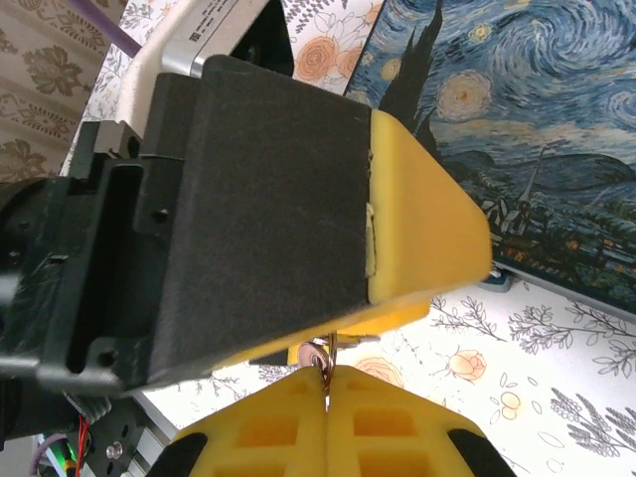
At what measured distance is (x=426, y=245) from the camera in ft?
0.219

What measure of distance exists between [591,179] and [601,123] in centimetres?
2.1

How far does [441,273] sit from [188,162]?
0.157 feet

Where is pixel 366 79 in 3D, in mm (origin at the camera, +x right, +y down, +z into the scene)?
(23, -79, 193)

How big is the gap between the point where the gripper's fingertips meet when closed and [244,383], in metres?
0.214

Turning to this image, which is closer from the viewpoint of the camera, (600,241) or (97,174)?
(97,174)

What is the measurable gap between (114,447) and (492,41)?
0.397 meters

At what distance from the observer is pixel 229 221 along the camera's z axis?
0.203 ft

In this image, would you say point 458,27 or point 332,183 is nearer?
point 332,183

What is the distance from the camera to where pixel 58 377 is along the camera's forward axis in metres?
0.062

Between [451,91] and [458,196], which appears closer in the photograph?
[458,196]

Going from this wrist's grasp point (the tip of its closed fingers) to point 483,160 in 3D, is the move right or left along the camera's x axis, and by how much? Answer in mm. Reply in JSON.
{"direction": "right", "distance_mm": 64}

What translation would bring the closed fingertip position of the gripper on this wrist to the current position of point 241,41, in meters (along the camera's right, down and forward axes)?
(-0.027, -0.100, 0.033)

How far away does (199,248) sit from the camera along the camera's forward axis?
0.060 metres

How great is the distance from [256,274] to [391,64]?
6.38 inches

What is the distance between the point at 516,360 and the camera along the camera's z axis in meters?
0.200

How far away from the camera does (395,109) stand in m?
0.181

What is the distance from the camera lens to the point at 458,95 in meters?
0.166

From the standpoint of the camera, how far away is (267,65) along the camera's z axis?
0.147m

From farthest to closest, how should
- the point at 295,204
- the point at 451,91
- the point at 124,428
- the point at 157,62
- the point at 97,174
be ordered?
the point at 124,428 > the point at 451,91 > the point at 157,62 > the point at 97,174 > the point at 295,204

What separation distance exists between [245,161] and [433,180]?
0.034 metres

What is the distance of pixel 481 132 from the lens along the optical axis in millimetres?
158

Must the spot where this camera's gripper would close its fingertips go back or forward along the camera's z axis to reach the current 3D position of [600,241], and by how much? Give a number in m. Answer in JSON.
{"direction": "forward", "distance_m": 0.036}

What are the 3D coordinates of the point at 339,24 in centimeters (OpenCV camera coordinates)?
(1.5, -17.1, 30.8)

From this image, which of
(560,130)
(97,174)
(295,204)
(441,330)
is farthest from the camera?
(441,330)

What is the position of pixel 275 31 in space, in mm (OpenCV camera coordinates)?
(-17, -76, 141)

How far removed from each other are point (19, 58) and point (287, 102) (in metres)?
0.635
